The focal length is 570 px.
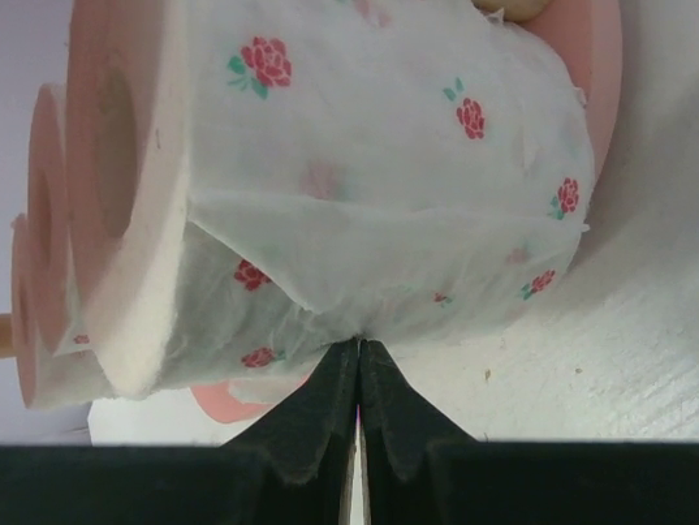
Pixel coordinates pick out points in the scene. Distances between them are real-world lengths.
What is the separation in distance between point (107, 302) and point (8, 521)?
0.115 m

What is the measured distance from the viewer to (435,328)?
15.6cm

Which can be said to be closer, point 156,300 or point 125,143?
point 156,300

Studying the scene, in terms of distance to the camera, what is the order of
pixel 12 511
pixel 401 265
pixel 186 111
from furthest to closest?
pixel 401 265, pixel 186 111, pixel 12 511

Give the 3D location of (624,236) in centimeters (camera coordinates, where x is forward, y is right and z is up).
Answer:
(17.9, 8.9, 0.8)

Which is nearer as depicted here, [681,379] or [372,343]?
[372,343]

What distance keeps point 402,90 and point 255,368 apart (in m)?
0.070

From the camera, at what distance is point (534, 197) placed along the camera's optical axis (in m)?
0.143

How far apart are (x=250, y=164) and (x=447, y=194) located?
0.156 ft

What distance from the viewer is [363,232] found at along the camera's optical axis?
0.115 m

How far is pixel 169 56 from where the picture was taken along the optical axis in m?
0.099

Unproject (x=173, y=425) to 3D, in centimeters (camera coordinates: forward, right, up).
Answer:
(56.2, -17.4, -16.2)

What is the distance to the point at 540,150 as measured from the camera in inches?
5.60

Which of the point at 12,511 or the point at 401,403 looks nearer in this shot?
the point at 12,511

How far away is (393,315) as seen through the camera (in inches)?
5.50

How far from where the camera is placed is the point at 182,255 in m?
0.100

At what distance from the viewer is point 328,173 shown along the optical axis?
10.8 cm

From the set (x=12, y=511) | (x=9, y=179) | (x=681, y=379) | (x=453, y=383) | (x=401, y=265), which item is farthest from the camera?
(x=9, y=179)

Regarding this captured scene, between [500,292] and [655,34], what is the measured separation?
0.310 feet

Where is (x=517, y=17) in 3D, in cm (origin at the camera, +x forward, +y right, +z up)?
(17.0, 5.1, 7.4)

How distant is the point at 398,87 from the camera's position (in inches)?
4.65
